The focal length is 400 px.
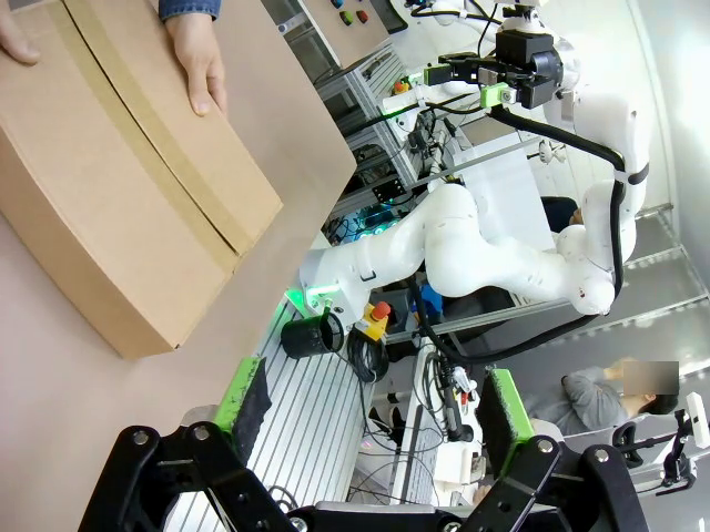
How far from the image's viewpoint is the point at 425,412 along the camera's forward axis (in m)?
1.00

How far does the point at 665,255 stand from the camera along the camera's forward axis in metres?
2.55

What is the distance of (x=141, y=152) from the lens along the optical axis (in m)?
0.33

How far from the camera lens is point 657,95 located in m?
2.25

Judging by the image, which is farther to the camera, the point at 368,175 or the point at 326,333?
the point at 368,175

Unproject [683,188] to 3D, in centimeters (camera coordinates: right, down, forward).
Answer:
(253.6, -63.8, 232.1)

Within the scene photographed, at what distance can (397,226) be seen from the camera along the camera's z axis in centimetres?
81.3

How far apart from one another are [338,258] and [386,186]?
1.16m

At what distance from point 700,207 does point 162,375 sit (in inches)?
128.29

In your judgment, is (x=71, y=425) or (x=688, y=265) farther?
(x=688, y=265)

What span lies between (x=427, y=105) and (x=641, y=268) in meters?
2.26

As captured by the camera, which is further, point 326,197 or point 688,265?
point 688,265

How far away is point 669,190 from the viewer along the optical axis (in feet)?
8.49

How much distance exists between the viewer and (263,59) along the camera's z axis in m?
0.72

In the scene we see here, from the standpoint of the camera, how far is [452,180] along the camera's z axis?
1.95m

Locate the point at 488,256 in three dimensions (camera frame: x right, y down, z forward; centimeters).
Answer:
(24.0, -2.7, 69.8)

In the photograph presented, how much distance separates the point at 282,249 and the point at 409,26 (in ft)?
8.85

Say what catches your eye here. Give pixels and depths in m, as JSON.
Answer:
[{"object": "box", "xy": [123, 188], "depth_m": 0.302}]
